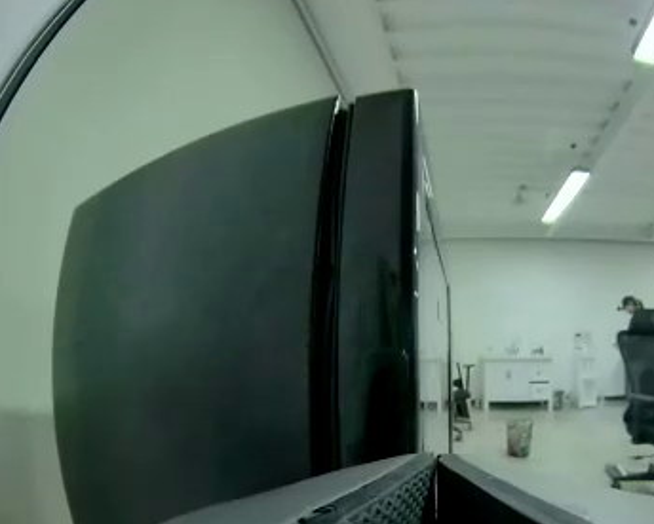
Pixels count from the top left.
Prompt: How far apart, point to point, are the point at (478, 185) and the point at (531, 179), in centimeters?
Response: About 69.6 centimeters, straight-line.

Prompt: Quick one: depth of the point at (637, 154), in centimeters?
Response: Around 201.8 centimeters.

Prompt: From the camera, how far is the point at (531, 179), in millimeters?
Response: Close to 3000 millimeters.

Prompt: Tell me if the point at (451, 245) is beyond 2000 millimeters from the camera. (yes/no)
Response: Yes

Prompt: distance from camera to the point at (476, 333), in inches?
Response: The depth is 145.3 inches.

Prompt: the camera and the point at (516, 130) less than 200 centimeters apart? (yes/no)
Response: No

